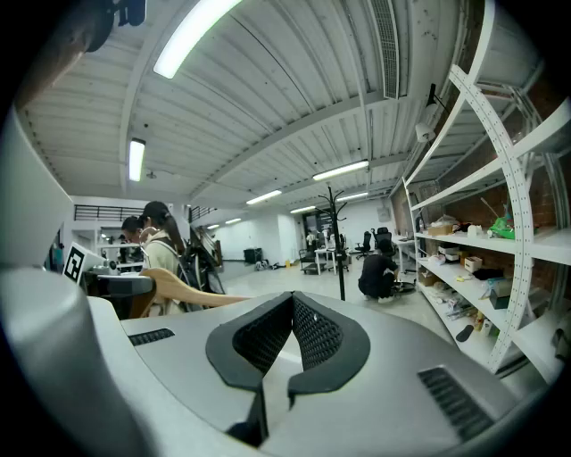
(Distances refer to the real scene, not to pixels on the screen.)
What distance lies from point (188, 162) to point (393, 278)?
4.136 m

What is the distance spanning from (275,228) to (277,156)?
3273mm

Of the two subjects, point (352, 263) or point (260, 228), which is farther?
point (260, 228)

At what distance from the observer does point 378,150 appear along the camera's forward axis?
2.415 metres

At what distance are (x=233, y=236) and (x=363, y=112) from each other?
20.696 ft

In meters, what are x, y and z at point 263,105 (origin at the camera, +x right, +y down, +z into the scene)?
(-0.326, -1.522, 1.330)

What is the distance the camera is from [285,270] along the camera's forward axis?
4.946 metres

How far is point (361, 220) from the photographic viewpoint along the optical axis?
506.8cm

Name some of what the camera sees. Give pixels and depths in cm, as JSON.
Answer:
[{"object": "coat rack", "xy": [338, 240], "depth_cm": 136.3}]

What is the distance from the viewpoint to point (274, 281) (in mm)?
3905

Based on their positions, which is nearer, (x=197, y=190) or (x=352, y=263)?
(x=197, y=190)

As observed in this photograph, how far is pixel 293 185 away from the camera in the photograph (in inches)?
158.15

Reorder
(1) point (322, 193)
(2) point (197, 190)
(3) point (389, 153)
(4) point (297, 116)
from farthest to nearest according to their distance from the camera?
(1) point (322, 193)
(2) point (197, 190)
(3) point (389, 153)
(4) point (297, 116)

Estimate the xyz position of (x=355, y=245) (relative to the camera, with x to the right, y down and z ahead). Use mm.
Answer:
(2713, 732, 5205)

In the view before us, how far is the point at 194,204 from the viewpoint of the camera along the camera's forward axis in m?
3.622

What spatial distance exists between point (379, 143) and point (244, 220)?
18.021ft

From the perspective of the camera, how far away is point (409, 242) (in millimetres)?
2560

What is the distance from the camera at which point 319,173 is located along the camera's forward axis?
8.890 feet
